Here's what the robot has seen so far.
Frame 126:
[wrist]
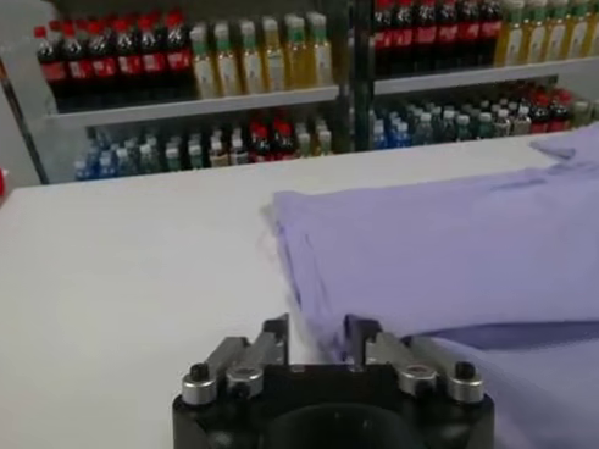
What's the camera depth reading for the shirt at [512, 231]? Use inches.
13.8 inches
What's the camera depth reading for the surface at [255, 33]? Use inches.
47.1 inches
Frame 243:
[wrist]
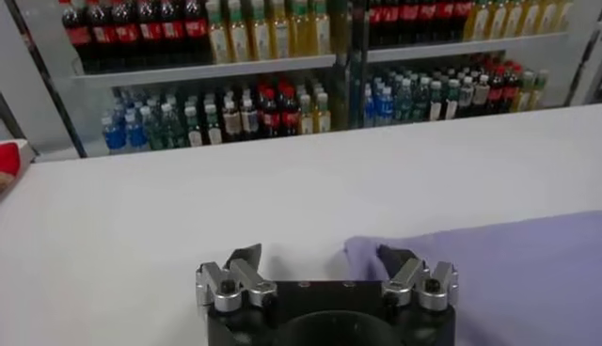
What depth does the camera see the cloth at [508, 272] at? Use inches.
8.3 inches
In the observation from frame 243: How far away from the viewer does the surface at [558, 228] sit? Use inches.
9.6 inches
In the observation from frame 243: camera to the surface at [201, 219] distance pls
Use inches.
10.7 inches
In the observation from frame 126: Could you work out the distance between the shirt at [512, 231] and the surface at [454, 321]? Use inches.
5.4 inches
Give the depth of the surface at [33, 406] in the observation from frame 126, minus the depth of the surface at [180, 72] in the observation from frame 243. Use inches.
-31.4 inches
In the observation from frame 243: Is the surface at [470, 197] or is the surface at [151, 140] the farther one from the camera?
the surface at [151, 140]
